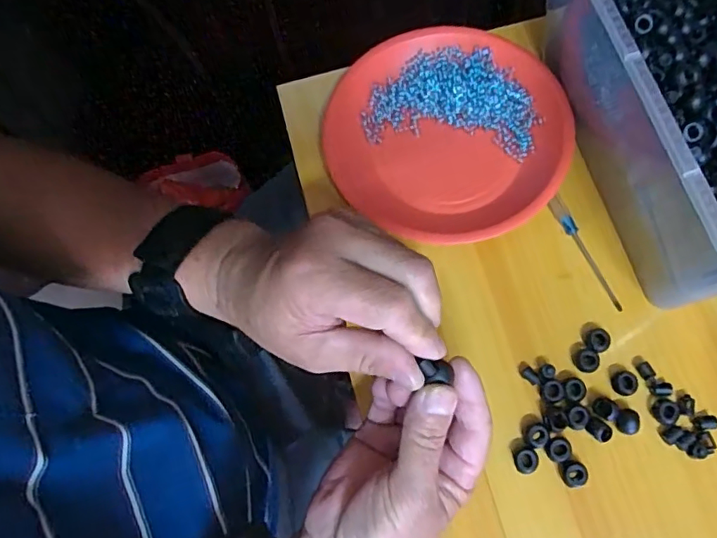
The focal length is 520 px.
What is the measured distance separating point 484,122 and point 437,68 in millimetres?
63

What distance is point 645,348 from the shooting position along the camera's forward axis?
36.5 cm

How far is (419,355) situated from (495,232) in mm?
162

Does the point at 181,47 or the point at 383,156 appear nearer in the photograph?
the point at 383,156

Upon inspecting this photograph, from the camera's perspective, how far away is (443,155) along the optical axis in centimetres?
43.4

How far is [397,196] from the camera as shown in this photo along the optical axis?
0.432m

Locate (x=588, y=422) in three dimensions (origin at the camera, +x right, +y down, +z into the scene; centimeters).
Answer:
(16.2, 10.8, 34.0)

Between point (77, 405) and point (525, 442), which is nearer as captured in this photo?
point (77, 405)

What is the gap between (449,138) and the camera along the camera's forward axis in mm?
437

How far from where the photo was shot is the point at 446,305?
0.391m

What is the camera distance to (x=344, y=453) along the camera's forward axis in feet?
1.015

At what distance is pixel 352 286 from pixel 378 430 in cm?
12.5

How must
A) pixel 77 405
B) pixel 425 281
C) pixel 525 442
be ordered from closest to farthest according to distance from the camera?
1. pixel 425 281
2. pixel 77 405
3. pixel 525 442

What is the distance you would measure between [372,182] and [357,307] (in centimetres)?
22.4

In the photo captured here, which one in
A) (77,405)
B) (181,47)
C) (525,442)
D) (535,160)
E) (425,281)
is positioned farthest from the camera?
(181,47)

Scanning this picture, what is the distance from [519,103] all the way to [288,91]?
201 millimetres

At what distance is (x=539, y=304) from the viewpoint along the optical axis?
0.379 metres

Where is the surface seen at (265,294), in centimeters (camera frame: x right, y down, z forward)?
(-4.4, 1.3, 25.7)

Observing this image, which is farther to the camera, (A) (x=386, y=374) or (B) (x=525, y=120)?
(B) (x=525, y=120)

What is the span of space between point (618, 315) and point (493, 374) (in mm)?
107

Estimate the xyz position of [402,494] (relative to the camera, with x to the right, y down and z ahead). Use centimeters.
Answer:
(2.3, 11.5, 25.7)

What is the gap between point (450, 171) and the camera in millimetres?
428

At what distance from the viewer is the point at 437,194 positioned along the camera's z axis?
42.4 centimetres
